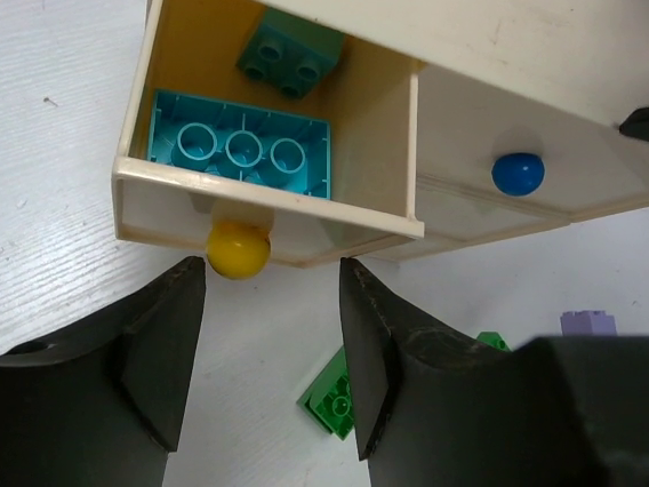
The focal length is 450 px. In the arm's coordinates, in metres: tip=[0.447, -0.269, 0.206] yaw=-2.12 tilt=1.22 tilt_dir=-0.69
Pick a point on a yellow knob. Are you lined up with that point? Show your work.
Yellow knob: at (238, 249)
Going straight down, the gripper lands at: (270, 267)
Offset right in the image ≈ -0.015 m
Offset up in the image ≈ 0.001 m
Image right, in the arm's axes = (cos(yaw), sin(yaw)) = (cos(-2.12), sin(-2.12)) = (-0.522, -0.853)
Image up, in the arm's axes = (-sin(yaw), cos(yaw)) = (0.853, -0.522)
Move = offset right · image right + offset up · image up = -0.015 · (-0.522, -0.853) + 0.001 · (0.853, -0.522) = (0.009, 0.012) m
Goal = tip + move = (0.447, -0.269) + (0.009, 0.012) = (0.456, -0.257) m
Distance to move = √(0.009² + 0.012²) = 0.015 m
Lined up (within 0.02 m)? 0.015 < 0.02, so yes
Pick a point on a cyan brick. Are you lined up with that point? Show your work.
Cyan brick: at (240, 148)
Going straight down, the gripper lands at: (270, 267)
Offset right in the image ≈ -0.013 m
Offset up in the image ≈ 0.040 m
Image right, in the arm's axes = (cos(yaw), sin(yaw)) = (cos(-2.12), sin(-2.12)) = (-0.522, -0.853)
Image up, in the arm's axes = (-sin(yaw), cos(yaw)) = (0.853, -0.522)
Move = offset right · image right + offset up · image up = -0.013 · (-0.522, -0.853) + 0.040 · (0.853, -0.522) = (0.041, -0.010) m
Goal = tip + move = (0.447, -0.269) + (0.041, -0.010) = (0.488, -0.279) m
Distance to move = √(0.041² + (-0.010)²) = 0.042 m
Lined up (within 0.02 m)? 0.042 ≥ 0.02, so no
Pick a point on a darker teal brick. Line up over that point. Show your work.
Darker teal brick: at (290, 52)
Going straight down, the gripper lands at: (270, 267)
Offset right in the image ≈ 0.001 m
Offset up in the image ≈ 0.075 m
Image right, in the arm's axes = (cos(yaw), sin(yaw)) = (cos(-2.12), sin(-2.12)) = (-0.522, -0.853)
Image up, in the arm's axes = (-sin(yaw), cos(yaw)) = (0.853, -0.522)
Move = offset right · image right + offset up · image up = 0.001 · (-0.522, -0.853) + 0.075 · (0.853, -0.522) = (0.063, -0.040) m
Goal = tip + move = (0.447, -0.269) + (0.063, -0.040) = (0.510, -0.309) m
Distance to move = √(0.063² + (-0.040)²) = 0.075 m
Already lined up (within 0.02 m)? 0.075 ≥ 0.02, so no
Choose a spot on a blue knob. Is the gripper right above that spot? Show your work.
Blue knob: at (518, 173)
Going straight down, the gripper lands at: (270, 267)
Offset right in the image ≈ 0.096 m
Offset up in the image ≈ 0.041 m
Image right, in the arm's axes = (cos(yaw), sin(yaw)) = (cos(-2.12), sin(-2.12)) = (-0.522, -0.853)
Image up, in the arm's axes = (-sin(yaw), cos(yaw)) = (0.853, -0.522)
Move = offset right · image right + offset up · image up = 0.096 · (-0.522, -0.853) + 0.041 · (0.853, -0.522) = (-0.015, -0.103) m
Goal = tip + move = (0.447, -0.269) + (-0.015, -0.103) = (0.432, -0.372) m
Distance to move = √((-0.015)² + (-0.103)²) = 0.104 m
Lined up (within 0.02 m)? 0.104 ≥ 0.02, so no
